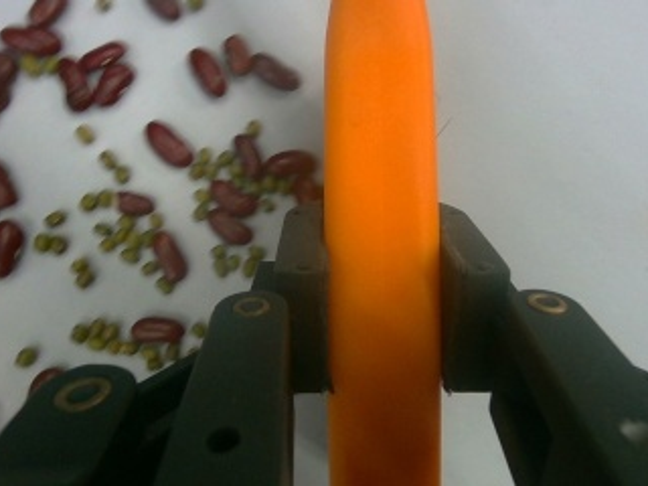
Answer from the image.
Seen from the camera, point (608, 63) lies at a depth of 170 mm.
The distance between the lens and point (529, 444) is 63 mm.
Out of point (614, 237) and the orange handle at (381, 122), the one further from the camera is point (614, 237).
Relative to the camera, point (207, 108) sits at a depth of 140 mm.
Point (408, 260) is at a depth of 72 mm.
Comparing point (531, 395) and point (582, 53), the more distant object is point (582, 53).
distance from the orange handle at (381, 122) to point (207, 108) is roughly 86 mm
